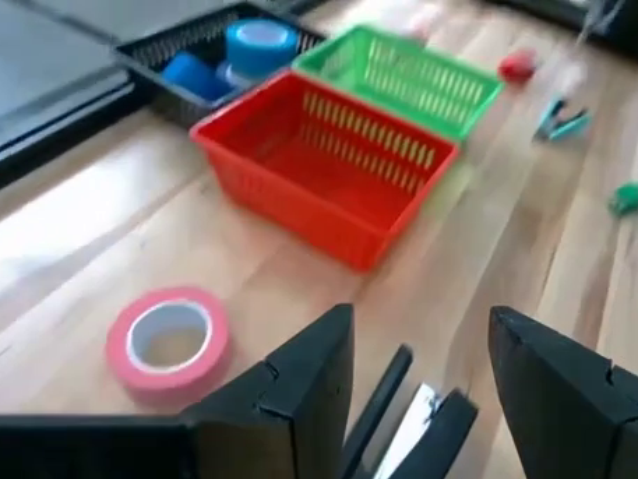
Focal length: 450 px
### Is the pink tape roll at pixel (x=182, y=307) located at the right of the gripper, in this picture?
Nope.

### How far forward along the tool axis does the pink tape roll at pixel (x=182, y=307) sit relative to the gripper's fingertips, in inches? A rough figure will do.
5 inches.

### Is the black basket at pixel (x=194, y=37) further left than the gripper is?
Yep.

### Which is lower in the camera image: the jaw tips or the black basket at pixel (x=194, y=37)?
The jaw tips.

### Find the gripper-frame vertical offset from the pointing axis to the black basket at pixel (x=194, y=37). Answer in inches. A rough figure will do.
Up: 4 inches.

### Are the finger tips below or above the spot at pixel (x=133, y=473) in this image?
Above.

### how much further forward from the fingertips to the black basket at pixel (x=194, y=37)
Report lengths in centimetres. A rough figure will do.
35 centimetres.

